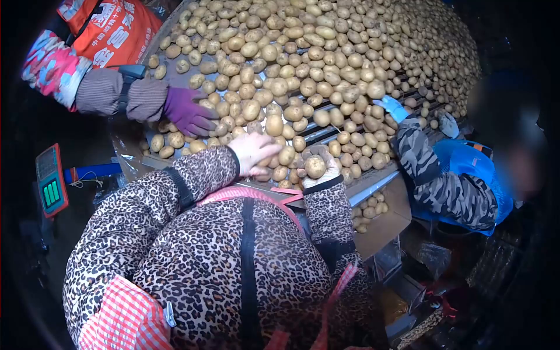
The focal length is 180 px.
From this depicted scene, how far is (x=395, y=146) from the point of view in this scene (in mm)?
432

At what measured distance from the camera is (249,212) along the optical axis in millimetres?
273

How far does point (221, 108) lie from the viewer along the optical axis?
0.438 metres

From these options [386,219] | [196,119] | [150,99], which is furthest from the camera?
[386,219]

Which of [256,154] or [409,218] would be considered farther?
[409,218]

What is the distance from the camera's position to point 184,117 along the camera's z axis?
375 mm

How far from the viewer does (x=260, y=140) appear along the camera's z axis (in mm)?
417

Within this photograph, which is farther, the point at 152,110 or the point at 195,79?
the point at 195,79

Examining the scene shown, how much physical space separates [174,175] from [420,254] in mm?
1922

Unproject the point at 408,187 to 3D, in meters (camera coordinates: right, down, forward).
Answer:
(0.462, 0.035, 0.498)

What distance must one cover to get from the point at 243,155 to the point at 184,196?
6.26 inches

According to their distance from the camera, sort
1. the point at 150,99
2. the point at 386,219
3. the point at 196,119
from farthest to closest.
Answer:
the point at 386,219, the point at 196,119, the point at 150,99

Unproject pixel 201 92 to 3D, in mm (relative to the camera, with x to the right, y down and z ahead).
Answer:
(-189, -219, 397)

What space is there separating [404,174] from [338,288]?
1.716 ft

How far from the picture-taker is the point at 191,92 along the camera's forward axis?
1.204 feet

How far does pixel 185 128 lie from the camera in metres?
0.401

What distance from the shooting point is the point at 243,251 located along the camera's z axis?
0.193m

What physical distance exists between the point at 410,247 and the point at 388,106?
1.785m

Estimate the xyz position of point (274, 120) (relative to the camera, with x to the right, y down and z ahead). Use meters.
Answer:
(-0.002, -0.141, 0.430)

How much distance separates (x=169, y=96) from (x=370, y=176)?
1.920 ft

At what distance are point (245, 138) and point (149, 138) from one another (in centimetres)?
32.2

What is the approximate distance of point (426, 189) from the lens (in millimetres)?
346
